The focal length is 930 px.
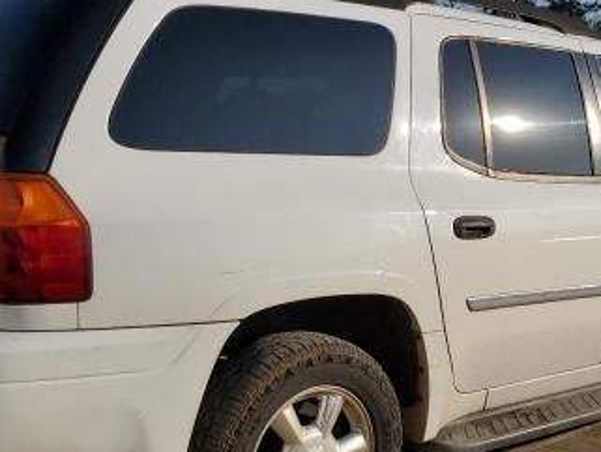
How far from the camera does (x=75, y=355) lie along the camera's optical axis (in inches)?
95.3

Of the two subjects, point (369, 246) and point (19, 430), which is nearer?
point (19, 430)

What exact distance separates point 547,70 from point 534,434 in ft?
4.60

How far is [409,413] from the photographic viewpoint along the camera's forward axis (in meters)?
3.19

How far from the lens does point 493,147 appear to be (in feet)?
10.8

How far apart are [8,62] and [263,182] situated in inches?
31.1

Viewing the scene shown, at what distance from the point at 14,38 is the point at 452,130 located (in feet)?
4.68

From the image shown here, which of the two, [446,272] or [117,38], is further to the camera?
[446,272]

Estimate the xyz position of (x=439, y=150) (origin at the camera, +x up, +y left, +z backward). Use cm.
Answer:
(25, -47, -311)

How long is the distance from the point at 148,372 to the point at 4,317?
0.39 metres

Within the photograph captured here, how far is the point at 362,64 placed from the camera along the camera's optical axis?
3.04 meters

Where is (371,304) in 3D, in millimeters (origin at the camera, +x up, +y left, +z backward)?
(-258, -234, -3020)

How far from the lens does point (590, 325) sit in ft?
11.6

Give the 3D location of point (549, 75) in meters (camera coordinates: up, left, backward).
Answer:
(0.59, -0.98, -3.59)

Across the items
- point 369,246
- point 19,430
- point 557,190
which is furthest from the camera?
point 557,190

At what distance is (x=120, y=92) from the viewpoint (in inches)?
100

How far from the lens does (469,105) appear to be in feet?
10.7

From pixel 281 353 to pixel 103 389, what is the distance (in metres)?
0.52

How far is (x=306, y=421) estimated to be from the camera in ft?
9.39

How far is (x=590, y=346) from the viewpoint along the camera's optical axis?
3599 mm

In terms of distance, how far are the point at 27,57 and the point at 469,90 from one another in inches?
58.7

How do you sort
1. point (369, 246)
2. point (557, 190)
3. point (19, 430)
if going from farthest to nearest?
point (557, 190)
point (369, 246)
point (19, 430)
